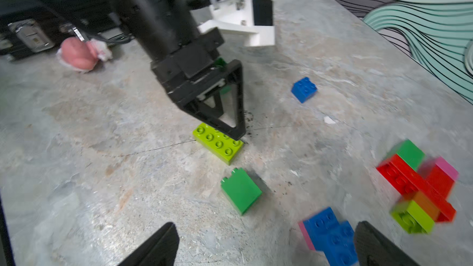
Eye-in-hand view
<question>lateral offset of the lime brick seen at (407, 212) from the gripper fingers, in cm? Digits only. Positive means right.</question>
<answer>+19.2</answer>
<question>In gripper-forward terms, how far away is the blue lego brick seen at (305, 89) from the tips, in cm? Digits only.</question>
<answer>24.8</answer>
<question>Estimate the straight-line distance from the gripper tips to the green brick seen at (242, 191). Measure in cm. Digits only.</question>
<answer>12.1</answer>
<question>Which way is the blue lego brick seen at (305, 89) from the gripper, left or right?</question>
<answer>right</answer>
<question>What's the z-distance of the lime brick seen at (407, 212) from the camera, in cm? Digits only.</question>
<answer>24.3</answer>
